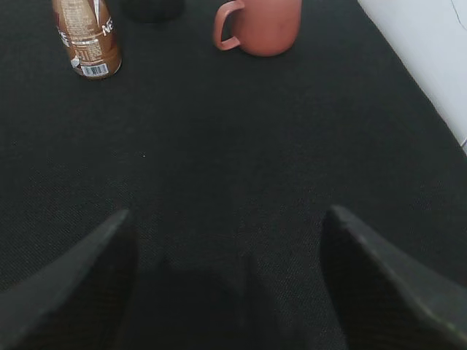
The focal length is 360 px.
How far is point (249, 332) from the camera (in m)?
0.273
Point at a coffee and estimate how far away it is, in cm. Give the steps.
Pixel: (85, 23)
Edge pixels: (63, 42), (113, 30)
Size in the image = sqrt((113 - 63)^2 + (42 - 30)^2) = 51 px
Physical size: about 5.4 cm
Distance from the camera = focal length * physical size / size in the image = 360 * 5.4 / 51 = 38.1 cm
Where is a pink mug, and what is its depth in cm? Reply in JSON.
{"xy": [265, 25], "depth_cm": 42.5}
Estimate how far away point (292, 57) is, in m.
0.429
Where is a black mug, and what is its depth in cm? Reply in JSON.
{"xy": [144, 11], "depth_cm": 47.3}
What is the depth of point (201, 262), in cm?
30.1
